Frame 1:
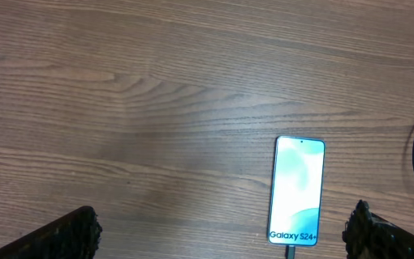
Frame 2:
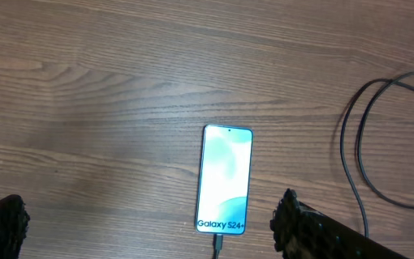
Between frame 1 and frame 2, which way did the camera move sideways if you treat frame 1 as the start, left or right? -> right
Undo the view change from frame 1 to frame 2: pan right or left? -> left
